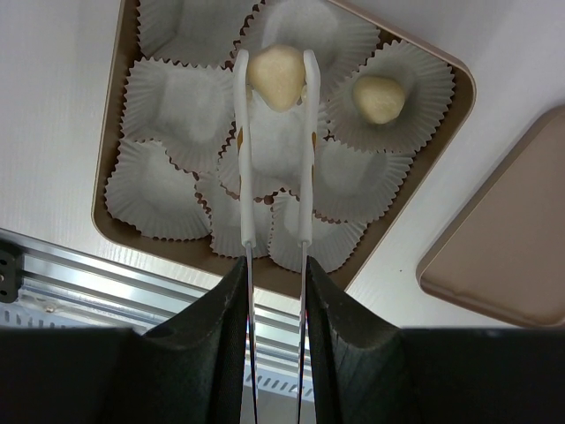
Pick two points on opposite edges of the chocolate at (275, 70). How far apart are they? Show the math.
Real size ≈ 3.0 cm
Endpoints: (275, 45), (275, 110)
Size in pixels = 110 − 45 = 65 px
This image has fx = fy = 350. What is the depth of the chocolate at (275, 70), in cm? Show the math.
Depth = focal length × real size / size in pixels = 350 × 3.0 / 65 = 16.2 cm
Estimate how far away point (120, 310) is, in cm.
34.6
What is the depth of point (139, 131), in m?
0.230
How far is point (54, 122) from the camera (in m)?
0.247
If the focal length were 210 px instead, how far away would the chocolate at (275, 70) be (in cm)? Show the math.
Depth = focal length × real size / size in pixels = 210 × 3.0 / 65 = 9.7 cm
